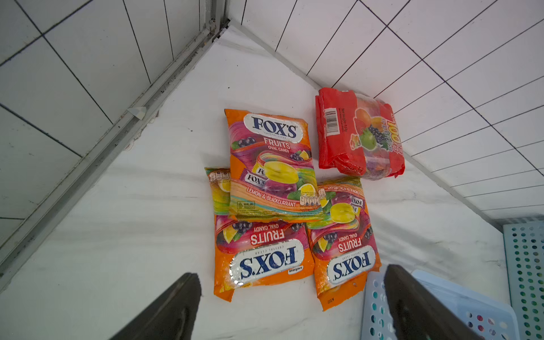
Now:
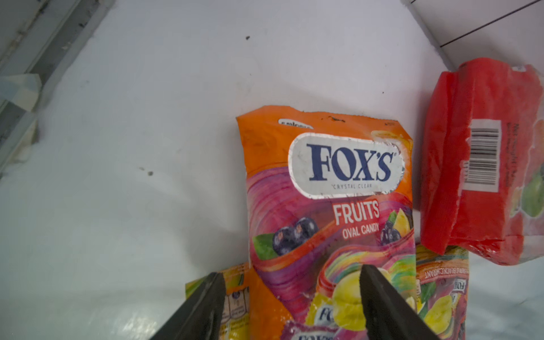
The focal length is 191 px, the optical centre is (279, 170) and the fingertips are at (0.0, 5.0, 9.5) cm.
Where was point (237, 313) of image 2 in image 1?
[225, 178]
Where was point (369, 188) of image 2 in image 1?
[284, 138]
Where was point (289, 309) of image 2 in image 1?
[245, 164]
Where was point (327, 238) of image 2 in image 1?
[261, 146]
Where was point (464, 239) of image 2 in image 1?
[332, 157]
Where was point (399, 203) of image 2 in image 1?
[302, 147]
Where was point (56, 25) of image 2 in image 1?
[154, 92]
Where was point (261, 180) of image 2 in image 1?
[233, 125]
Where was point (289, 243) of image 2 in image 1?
[244, 143]
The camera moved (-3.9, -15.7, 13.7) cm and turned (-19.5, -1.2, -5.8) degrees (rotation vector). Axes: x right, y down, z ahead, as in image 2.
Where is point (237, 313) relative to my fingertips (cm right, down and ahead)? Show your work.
Match in image 1: (225, 178)
Lens distortion: small
Corrected for the turn = (225, 178) rotated by (19.5, 1.2, 5.8) degrees = (230, 106)
Shift in y = 106 - 313 = -207 px
Pixels from centre = 106 - 170 = -64 px
Depth = (focal length * move down - pixels from centre * move ahead) / shift = (191 * (-15.7) - (-64) * 13.7) / (-207) = (-2998.7 - (-876.8)) / (-207) = -2121.9 / (-207) = 10.3 cm
Right of the camera: about -2.3 cm
Down from the camera: about 7.3 cm
Offset = (right, down, depth) - fingertips = (-2.3, 7.3, 10.3) - (0.0, 5.0, 9.5) = (-2.3, 2.3, 0.8) cm
Between the fingers? no
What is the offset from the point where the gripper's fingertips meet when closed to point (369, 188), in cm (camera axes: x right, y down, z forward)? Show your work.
Match in image 1: (284, 138)
Lens distortion: small
Corrected for the turn = (284, 138) rotated by (19.5, 1.2, 5.8) degrees = (296, 65)
Shift in y = 65 - 188 = -123 px
Pixels from centre = 65 - 170 = -105 px
Depth = (focal length * move down - pixels from centre * move ahead) / shift = (191 * (-15.7) - (-105) * 13.7) / (-123) = (-2998.7 - (-1438.5)) / (-123) = -1560.2 / (-123) = 12.7 cm
Right of the camera = (x - centre x) * depth / focal length = (369 - 279) * 12.7 / 191 = 6.0 cm
Down from the camera = (y - centre y) * depth / focal length = (188 - 170) * 12.7 / 191 = 1.2 cm
Offset = (right, down, depth) - fingertips = (6.0, 1.2, 12.7) - (0.0, 5.0, 9.5) = (6.0, -3.8, 3.2) cm
Between the fingers? no
